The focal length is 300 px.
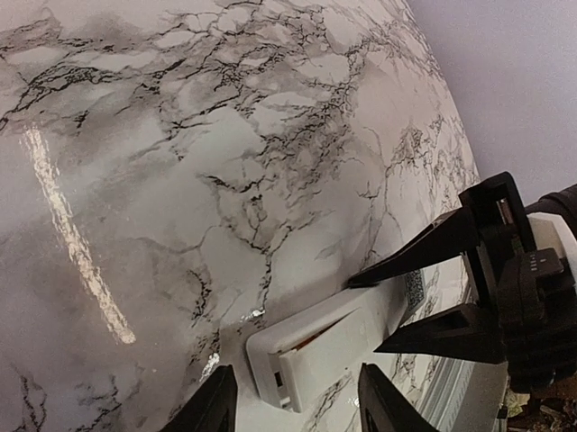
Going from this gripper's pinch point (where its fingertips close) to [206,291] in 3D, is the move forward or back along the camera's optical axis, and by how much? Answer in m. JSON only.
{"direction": "forward", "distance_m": 0.023}

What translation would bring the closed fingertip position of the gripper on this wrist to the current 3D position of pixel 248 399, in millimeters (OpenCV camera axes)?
(-21, 26, 26)

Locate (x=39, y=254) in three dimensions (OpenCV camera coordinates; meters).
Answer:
(-0.083, 0.010, 0.074)

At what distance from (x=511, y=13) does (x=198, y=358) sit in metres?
0.72

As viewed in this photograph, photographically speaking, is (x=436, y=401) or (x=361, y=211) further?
(x=436, y=401)

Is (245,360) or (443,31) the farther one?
(443,31)

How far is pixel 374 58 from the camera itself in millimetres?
273

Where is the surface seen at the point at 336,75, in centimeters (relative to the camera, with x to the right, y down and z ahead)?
(3.3, -11.3, 21.3)

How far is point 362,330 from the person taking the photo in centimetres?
14.8

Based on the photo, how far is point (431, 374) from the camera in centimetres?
25.4

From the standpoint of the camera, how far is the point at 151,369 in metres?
0.09

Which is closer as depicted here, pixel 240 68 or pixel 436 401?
pixel 240 68

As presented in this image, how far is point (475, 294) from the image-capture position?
0.553 feet

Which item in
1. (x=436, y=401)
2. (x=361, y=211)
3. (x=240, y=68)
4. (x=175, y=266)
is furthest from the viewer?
(x=436, y=401)

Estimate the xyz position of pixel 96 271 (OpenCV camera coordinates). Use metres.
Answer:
(-0.067, 0.017, 0.088)

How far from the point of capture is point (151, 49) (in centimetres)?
11.2

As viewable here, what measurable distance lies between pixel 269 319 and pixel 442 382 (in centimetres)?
25.6

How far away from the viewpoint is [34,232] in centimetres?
7.4

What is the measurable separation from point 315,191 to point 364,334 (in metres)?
0.08

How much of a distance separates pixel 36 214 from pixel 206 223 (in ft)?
0.22

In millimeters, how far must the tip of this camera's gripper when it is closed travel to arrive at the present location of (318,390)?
34

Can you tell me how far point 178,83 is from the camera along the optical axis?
0.396 ft

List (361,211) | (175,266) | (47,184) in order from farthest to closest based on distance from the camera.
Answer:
(361,211) > (175,266) > (47,184)

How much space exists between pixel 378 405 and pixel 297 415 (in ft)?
0.29

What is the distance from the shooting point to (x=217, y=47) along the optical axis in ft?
0.45

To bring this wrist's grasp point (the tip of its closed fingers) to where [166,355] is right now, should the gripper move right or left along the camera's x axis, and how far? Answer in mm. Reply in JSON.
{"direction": "left", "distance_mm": 49}

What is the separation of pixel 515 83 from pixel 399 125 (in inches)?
16.75
